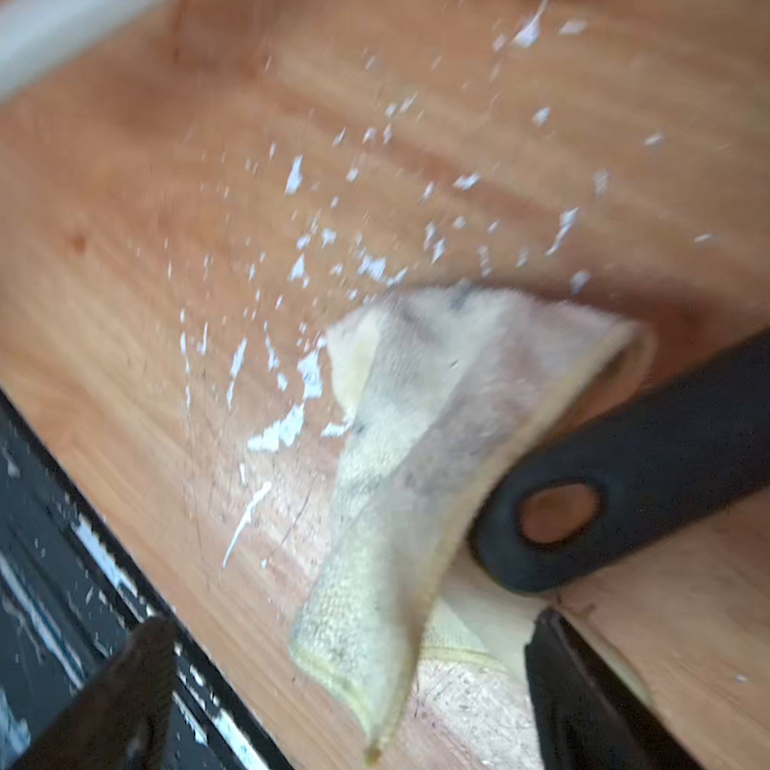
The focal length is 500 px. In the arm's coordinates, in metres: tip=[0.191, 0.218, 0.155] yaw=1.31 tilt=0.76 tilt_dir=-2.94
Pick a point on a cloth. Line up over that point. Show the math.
Cloth: pixel (427, 354)
Spot straight below the gripper: (419, 591)
Error right in the picture: about -0.014 m
Error up in the picture: about 0.074 m
Picture right, in the arm's axes = (cos(yaw), sin(yaw)) = (cos(1.31), sin(1.31)) = (0.258, 0.966)
Picture up, in the arm's axes = (-sin(yaw), cos(yaw)) = (-0.966, 0.258)
Move = error right * picture right + error up * picture up = -0.014 * (0.258, 0.966) + 0.074 * (-0.966, 0.258) = (-0.075, 0.006) m
Goal = tip + move = (0.191, 0.218) + (-0.075, 0.006) = (0.116, 0.224) m
Length of the move = sqrt((-0.075)^2 + 0.006^2) = 0.075 m
Lined up before the move (within 0.02 m)? 0.075 >= 0.02, so no
